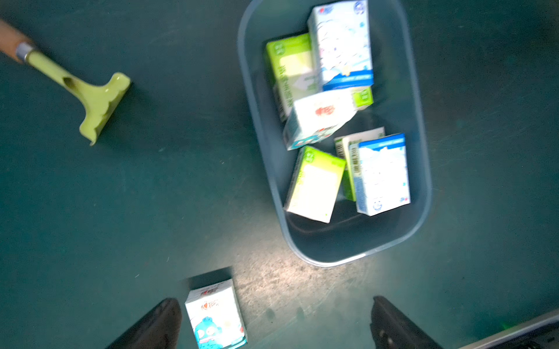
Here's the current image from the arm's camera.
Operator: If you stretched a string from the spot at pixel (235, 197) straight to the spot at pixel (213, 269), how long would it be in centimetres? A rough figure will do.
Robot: 9
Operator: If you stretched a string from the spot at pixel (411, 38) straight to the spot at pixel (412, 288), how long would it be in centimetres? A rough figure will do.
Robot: 32
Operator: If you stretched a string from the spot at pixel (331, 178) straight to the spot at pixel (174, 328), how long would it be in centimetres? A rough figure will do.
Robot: 19
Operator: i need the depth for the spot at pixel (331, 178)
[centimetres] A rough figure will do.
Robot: 22
